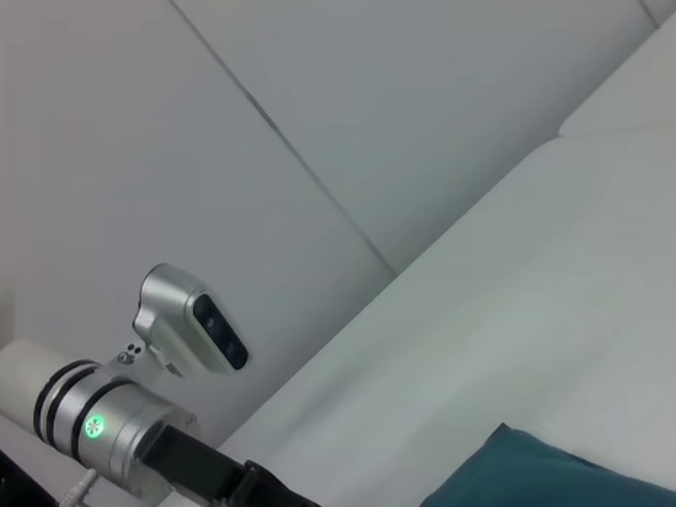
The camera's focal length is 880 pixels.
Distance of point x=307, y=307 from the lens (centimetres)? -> 92.8 centimetres
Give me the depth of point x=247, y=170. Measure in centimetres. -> 89.0 centimetres
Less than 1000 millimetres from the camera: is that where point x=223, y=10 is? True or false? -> true
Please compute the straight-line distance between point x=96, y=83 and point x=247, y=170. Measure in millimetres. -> 163 millimetres
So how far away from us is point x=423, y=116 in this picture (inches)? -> 37.0 inches
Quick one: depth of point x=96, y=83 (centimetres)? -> 83.1 centimetres
